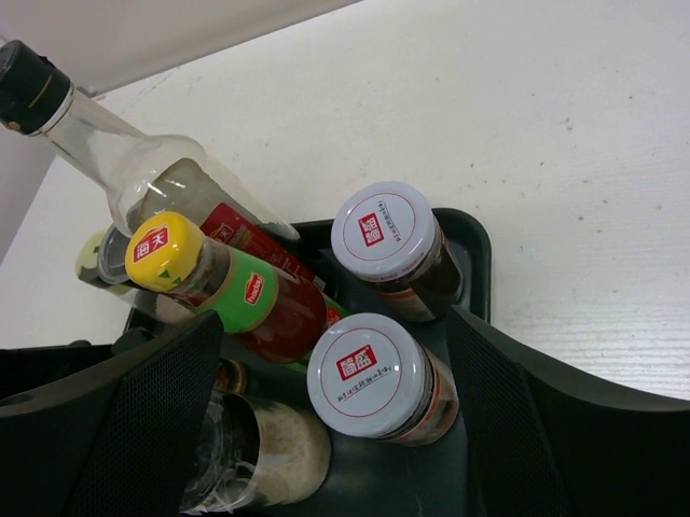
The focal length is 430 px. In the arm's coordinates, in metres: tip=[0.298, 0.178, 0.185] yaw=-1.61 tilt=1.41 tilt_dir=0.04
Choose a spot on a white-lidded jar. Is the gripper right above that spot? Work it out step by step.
White-lidded jar: at (377, 385)
Spot straight below the gripper: (401, 367)
Gap right in the image ≈ -0.014 m
Gap up in the image ≈ -0.007 m
Image right, in the arm's axes = (cos(yaw), sin(yaw)) = (cos(-1.61), sin(-1.61)) = (-0.039, -0.999)
Image up, in the arm's axes = (-sin(yaw), cos(yaw)) = (0.999, -0.039)
Move = gap right × image right + gap up × image up = -0.014 × (-0.039, -0.999) + (-0.007) × (0.999, -0.039) = (-0.006, 0.014) m
New position = tip + move = (0.298, 0.178) + (-0.006, 0.014) = (0.292, 0.192) m
Length of the move = √((-0.006)² + 0.014²) = 0.015 m
Lined up (within 0.02 m)? 0.015 < 0.02, so yes
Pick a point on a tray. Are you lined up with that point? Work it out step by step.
Tray: at (377, 478)
Spot straight below the gripper: (401, 367)
Gap right in the image ≈ -0.054 m
Gap up in the image ≈ -0.043 m
Image right, in the arm's axes = (cos(yaw), sin(yaw)) = (cos(-1.61), sin(-1.61)) = (-0.039, -0.999)
Image up, in the arm's axes = (-sin(yaw), cos(yaw)) = (0.999, -0.039)
Move = gap right × image right + gap up × image up = -0.054 × (-0.039, -0.999) + (-0.043) × (0.999, -0.039) = (-0.041, 0.056) m
New position = tip + move = (0.298, 0.178) + (-0.041, 0.056) = (0.257, 0.234) m
Length of the move = √((-0.041)² + 0.056²) = 0.069 m
Lined up (within 0.02 m)? 0.069 ≥ 0.02, so no
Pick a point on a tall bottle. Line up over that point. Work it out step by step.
Tall bottle: at (149, 175)
Spot straight below the gripper: (401, 367)
Gap right in the image ≈ -0.091 m
Gap up in the image ≈ 0.084 m
Image right, in the arm's axes = (cos(yaw), sin(yaw)) = (cos(-1.61), sin(-1.61)) = (-0.039, -0.999)
Image up, in the arm's axes = (-sin(yaw), cos(yaw)) = (0.999, -0.039)
Move = gap right × image right + gap up × image up = -0.091 × (-0.039, -0.999) + 0.084 × (0.999, -0.039) = (0.087, 0.088) m
New position = tip + move = (0.298, 0.178) + (0.087, 0.088) = (0.385, 0.266) m
Length of the move = √(0.087² + 0.088²) = 0.124 m
Lined up before moving (within 0.02 m)? 0.124 ≥ 0.02, so no
